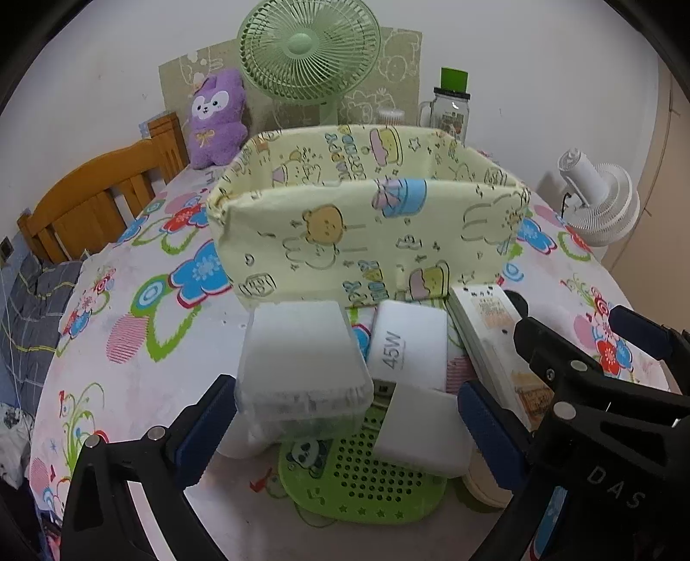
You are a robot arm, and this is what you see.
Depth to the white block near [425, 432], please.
Roughly 10.8 centimetres
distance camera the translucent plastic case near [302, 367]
Roughly 11.5 centimetres
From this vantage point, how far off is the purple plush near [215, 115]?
Roughly 37.5 centimetres
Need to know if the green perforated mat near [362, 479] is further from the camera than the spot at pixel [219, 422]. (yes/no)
Yes
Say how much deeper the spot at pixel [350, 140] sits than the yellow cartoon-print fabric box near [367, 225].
Roughly 9.9 centimetres
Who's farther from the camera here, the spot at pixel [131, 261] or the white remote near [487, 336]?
The spot at pixel [131, 261]
